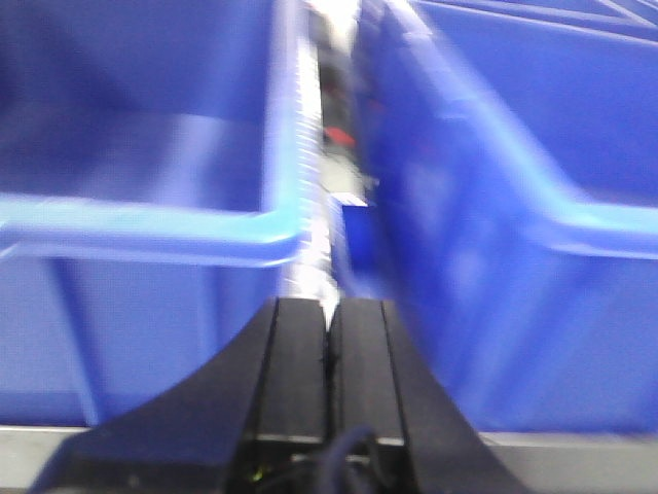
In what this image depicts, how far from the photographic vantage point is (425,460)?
66 mm

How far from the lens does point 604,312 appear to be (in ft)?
0.84

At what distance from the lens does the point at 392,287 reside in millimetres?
449

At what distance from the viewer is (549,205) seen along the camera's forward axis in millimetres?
227

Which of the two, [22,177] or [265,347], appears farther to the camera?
[22,177]

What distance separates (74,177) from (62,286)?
0.32 m

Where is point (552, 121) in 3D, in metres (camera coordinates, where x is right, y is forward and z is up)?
(0.259, 0.564, 0.113)

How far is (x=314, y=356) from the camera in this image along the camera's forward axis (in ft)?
0.31

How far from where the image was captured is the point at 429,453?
0.07 metres

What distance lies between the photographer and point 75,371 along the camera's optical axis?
0.858ft

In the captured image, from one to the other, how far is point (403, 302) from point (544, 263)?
200 mm

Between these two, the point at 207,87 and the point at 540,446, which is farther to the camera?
the point at 207,87

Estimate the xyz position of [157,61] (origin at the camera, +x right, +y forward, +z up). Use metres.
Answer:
(-0.183, 0.587, 0.188)

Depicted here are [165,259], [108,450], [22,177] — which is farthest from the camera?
[22,177]

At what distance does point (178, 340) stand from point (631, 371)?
0.832ft

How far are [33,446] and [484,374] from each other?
270 mm

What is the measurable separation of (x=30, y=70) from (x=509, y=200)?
570 millimetres

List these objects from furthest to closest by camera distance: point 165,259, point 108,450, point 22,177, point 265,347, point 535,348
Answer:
point 22,177 > point 535,348 > point 165,259 > point 265,347 > point 108,450

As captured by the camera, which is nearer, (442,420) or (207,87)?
(442,420)

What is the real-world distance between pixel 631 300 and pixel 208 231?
0.21 m

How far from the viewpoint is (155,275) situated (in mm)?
222

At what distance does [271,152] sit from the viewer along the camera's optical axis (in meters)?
0.27

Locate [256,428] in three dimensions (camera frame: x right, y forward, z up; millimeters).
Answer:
(-9, 75, -30)
